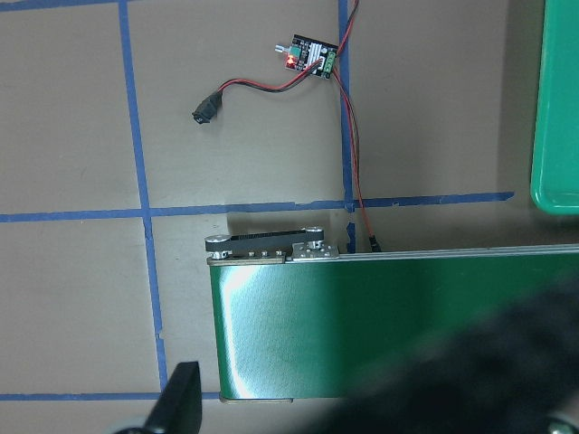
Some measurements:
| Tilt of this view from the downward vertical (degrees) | 10 |
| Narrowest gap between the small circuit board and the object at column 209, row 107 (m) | 0.08 |
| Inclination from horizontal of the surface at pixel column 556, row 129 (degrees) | 4 |
